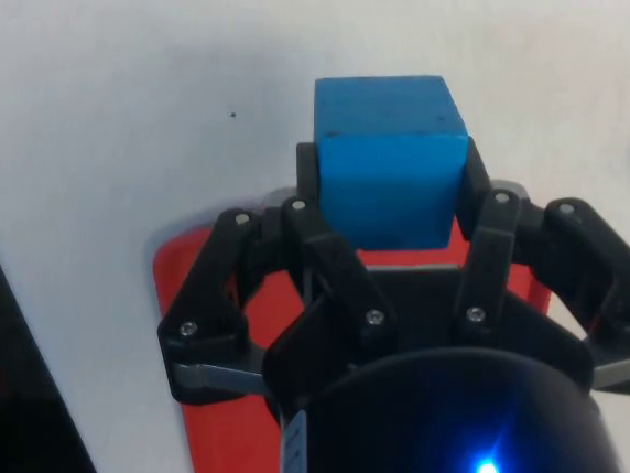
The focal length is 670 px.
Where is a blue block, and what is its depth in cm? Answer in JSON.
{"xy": [390, 135], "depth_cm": 19.2}
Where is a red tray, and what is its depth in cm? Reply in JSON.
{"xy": [234, 436], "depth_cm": 53.9}
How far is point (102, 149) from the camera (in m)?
0.397
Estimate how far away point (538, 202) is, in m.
0.424
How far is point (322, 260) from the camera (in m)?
0.153
